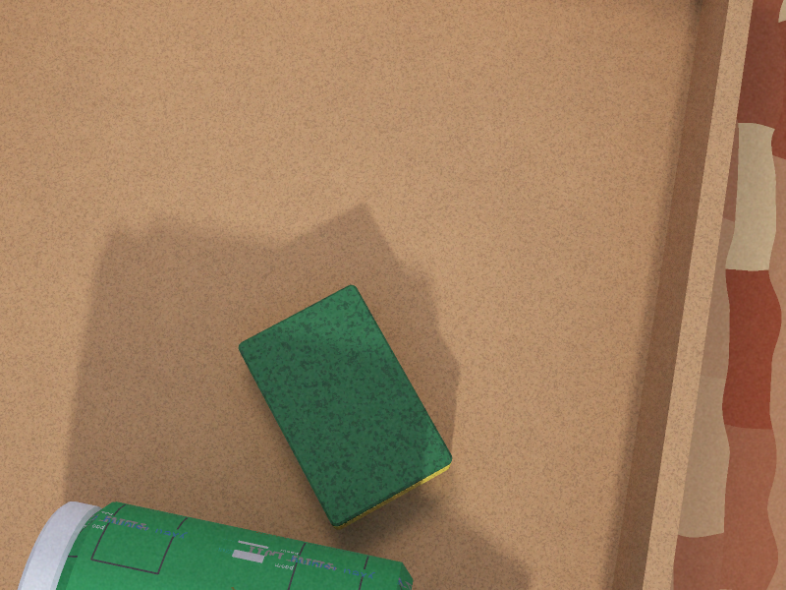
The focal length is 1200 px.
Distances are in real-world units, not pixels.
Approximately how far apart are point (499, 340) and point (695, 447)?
4.15 inches

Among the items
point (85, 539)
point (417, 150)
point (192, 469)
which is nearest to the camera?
point (85, 539)

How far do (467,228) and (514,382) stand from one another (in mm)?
80

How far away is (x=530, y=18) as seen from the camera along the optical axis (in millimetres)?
626

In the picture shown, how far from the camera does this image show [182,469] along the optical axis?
1.848 ft

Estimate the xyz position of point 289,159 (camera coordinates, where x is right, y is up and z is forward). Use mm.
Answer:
(-52, 68, 605)

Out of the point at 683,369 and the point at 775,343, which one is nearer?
the point at 683,369

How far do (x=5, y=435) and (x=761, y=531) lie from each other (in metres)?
0.359

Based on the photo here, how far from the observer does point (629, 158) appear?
604mm

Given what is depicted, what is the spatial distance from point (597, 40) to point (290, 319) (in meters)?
0.221

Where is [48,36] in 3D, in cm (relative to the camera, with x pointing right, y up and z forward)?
(-18.0, 13.5, 62.4)

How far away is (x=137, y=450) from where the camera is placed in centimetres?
56.6

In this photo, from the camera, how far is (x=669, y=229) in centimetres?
58.8

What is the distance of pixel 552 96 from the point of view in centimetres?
61.4

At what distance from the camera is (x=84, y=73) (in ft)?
2.028

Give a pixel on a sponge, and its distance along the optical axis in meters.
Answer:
[345, 406], 0.546 meters

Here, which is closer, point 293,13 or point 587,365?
point 587,365

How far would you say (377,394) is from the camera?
54.7cm
